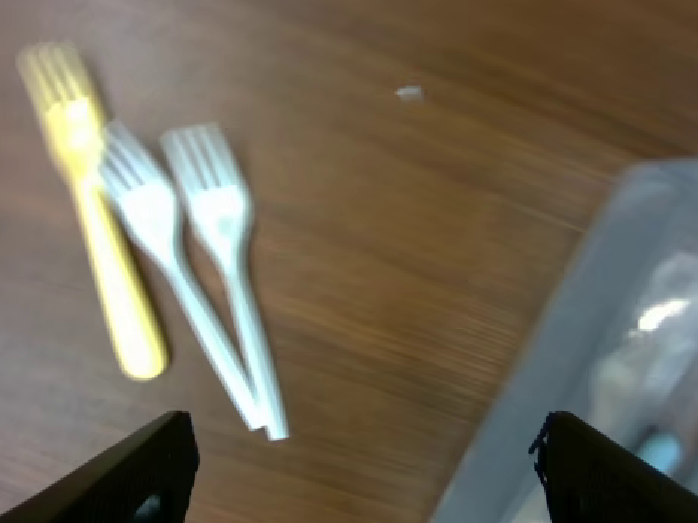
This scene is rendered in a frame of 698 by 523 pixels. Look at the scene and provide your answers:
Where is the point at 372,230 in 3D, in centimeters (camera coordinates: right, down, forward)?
(1.2, -1.6, 25.0)

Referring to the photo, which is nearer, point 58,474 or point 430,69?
point 430,69

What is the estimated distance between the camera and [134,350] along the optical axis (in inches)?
9.96

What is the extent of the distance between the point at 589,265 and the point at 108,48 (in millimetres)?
266

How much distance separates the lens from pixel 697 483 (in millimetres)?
279

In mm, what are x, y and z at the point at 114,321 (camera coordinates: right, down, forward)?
(-119, 30, 250)

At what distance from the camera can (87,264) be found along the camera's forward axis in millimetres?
251

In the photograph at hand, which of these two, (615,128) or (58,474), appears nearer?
(615,128)

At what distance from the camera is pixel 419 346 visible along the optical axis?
0.262 metres

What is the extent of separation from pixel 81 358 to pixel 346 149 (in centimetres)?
17.7

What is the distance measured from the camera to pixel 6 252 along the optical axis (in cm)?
25.0

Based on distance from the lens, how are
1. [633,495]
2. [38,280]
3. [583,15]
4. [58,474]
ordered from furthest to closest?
[58,474], [38,280], [583,15], [633,495]

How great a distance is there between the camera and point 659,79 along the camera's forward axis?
0.779 ft

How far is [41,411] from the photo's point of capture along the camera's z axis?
0.872ft

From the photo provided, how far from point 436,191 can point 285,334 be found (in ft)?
0.357

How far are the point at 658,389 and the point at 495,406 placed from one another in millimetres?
96

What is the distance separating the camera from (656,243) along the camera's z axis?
25.2cm

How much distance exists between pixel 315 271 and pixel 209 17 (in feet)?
0.434

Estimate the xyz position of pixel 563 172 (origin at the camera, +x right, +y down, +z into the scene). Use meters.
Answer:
(0.111, -0.046, 0.245)

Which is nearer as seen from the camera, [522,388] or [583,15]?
[583,15]

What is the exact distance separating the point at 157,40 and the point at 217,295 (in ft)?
0.415

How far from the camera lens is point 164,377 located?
0.263 m

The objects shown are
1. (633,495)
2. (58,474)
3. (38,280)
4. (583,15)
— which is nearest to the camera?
(633,495)
